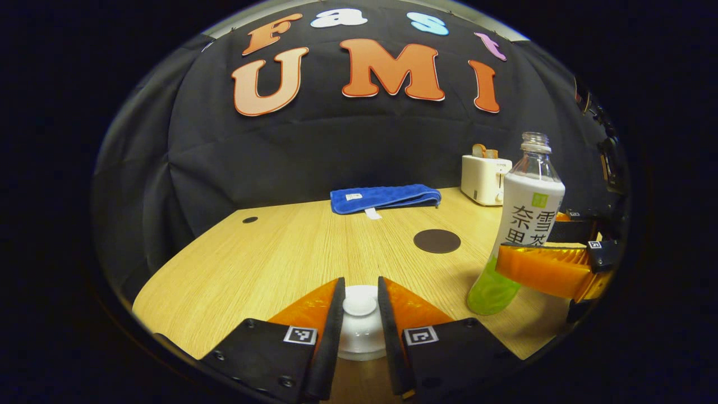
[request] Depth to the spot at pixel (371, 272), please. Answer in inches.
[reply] 10.3
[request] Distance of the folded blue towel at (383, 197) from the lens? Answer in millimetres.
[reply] 552
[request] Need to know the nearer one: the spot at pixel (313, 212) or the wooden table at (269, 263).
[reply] wooden table at (269, 263)
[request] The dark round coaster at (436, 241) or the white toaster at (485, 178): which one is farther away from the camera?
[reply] white toaster
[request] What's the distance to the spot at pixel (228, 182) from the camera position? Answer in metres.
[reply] 0.566
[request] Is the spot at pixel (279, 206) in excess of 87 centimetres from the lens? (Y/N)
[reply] N
